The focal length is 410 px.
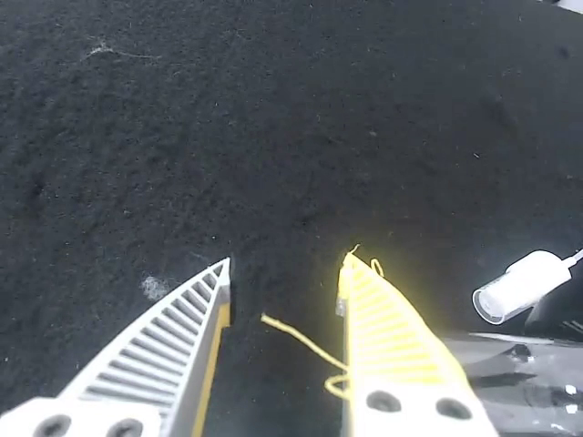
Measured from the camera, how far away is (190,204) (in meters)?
0.20

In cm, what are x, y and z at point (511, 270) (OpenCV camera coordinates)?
(11.1, 2.8, 20.2)

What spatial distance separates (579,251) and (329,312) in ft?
0.48

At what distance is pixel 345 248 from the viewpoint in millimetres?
203

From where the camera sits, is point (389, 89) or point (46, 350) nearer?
point (46, 350)

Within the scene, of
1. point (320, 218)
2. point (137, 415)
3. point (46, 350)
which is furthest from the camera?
point (320, 218)

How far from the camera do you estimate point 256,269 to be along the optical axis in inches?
7.48

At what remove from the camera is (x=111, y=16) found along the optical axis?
0.844 ft

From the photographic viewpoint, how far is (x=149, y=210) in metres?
0.20

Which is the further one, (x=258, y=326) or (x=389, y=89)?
(x=389, y=89)

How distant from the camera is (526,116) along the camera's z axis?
27.3cm

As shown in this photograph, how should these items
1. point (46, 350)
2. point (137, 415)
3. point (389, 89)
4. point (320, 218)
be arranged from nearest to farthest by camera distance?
1. point (137, 415)
2. point (46, 350)
3. point (320, 218)
4. point (389, 89)

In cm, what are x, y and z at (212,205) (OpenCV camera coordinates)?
(-3.3, -0.4, 20.3)

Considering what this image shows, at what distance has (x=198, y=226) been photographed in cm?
19.6

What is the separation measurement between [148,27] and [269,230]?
0.15 m

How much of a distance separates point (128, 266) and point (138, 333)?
0.09m

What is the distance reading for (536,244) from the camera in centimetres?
22.2

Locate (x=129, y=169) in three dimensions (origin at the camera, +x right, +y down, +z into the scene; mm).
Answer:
(-75, -21, 206)

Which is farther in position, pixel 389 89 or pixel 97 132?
pixel 389 89

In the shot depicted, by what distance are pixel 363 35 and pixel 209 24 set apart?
0.10 meters

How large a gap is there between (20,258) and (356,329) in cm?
14.9

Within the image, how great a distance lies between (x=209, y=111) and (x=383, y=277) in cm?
12.9

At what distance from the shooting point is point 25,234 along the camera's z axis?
0.18 metres
